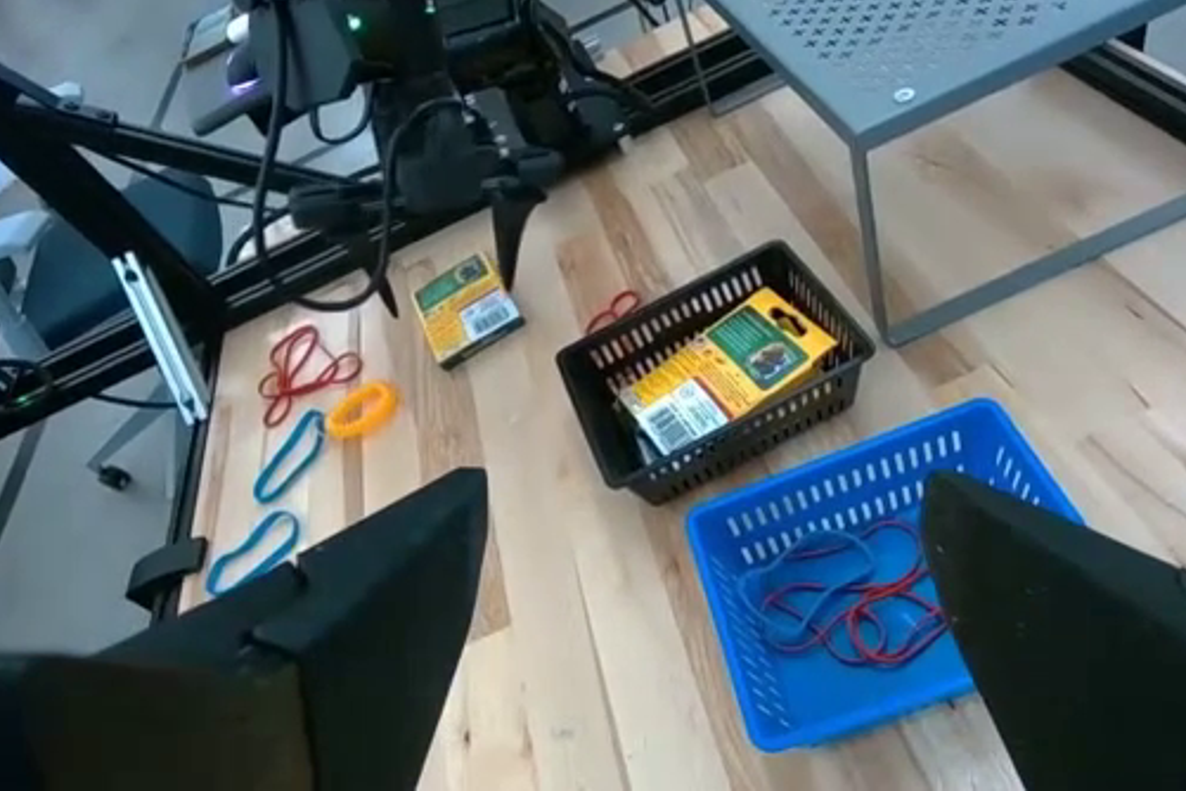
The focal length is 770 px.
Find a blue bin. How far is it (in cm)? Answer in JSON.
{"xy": [914, 451], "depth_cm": 36.0}
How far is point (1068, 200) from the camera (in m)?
0.482
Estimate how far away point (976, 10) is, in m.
0.377
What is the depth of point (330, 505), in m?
0.525
